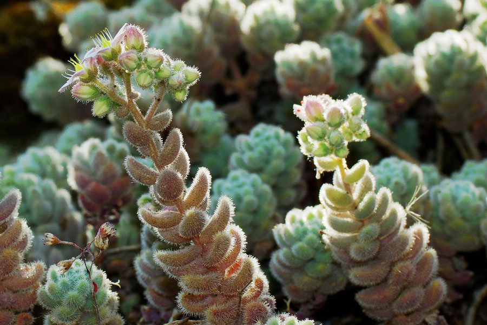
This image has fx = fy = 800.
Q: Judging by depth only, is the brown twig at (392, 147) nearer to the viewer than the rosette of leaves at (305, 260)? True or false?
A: False.
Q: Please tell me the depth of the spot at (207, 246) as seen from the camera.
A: 11.3 centimetres.
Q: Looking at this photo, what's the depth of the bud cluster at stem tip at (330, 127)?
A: 11.3 centimetres.
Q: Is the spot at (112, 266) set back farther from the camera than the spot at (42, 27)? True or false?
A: False.
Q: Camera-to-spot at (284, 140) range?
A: 14.9 centimetres.
